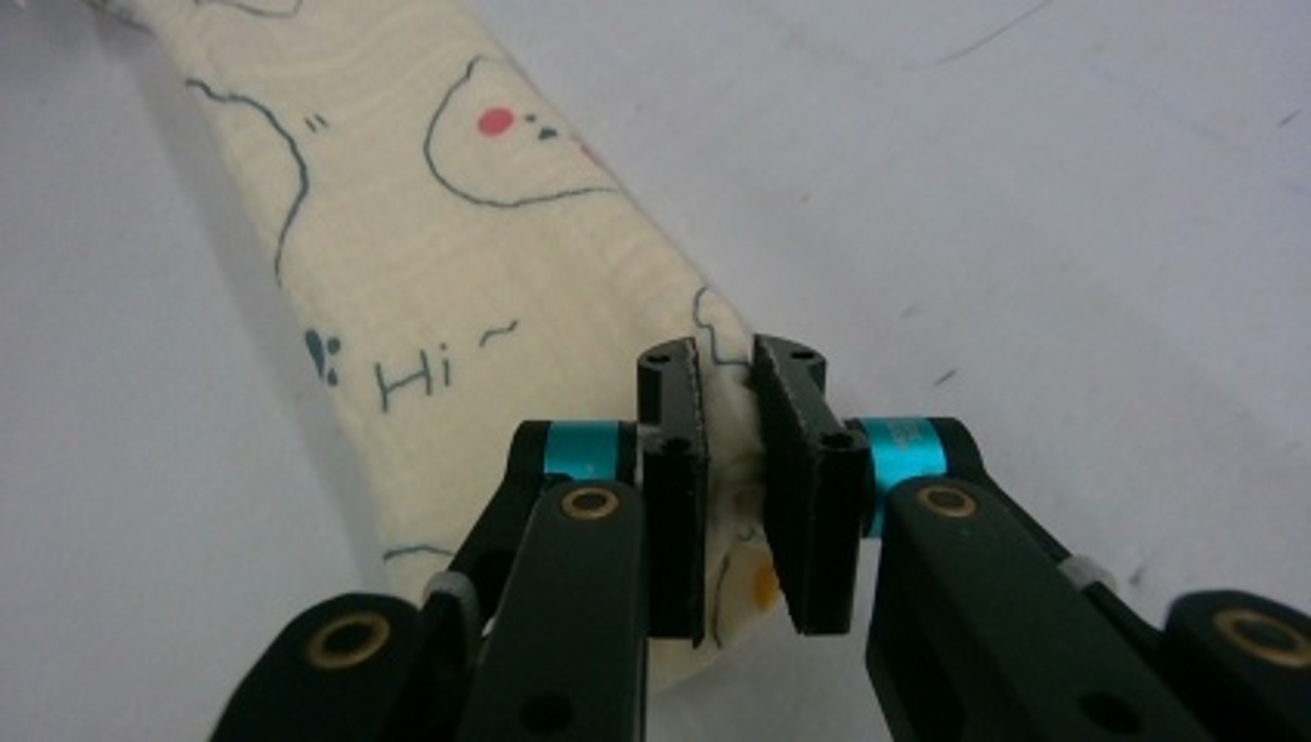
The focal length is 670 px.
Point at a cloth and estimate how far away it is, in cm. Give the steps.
Pixel: (483, 282)
Endpoints: (319, 375), (639, 213)
Size in the image = √((639 − 319)² + (375 − 213)²) = 359 px
Physical size ≈ 7.0 cm
Depth = focal length × physical size / size in the image = 670 × 7.0 / 359 = 13.1 cm
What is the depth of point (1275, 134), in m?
0.13
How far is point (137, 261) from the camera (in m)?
0.18
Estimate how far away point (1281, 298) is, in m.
0.12
